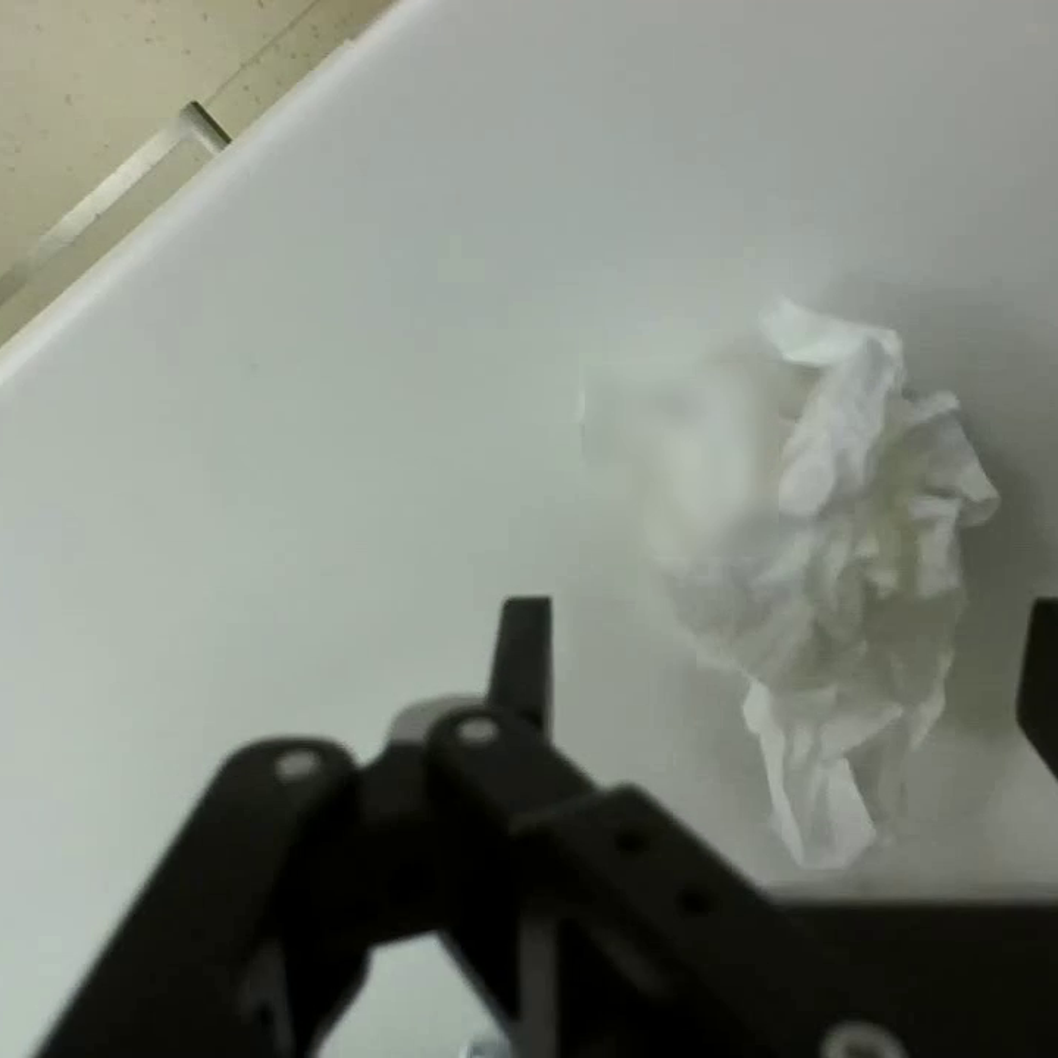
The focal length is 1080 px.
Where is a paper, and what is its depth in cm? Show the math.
Pixel: (797, 479)
Opposite edges: (692, 638), (992, 487)
Span in pixels = √((992 - 692)² + (638 - 487)²) = 336 px
Physical span ≈ 5.2 cm
Depth = focal length · physical span / span in pixels = 1080 · 5.2 / 336 = 16.7 cm
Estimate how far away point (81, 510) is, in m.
0.173
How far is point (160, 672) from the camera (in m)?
0.191
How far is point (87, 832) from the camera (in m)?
0.212
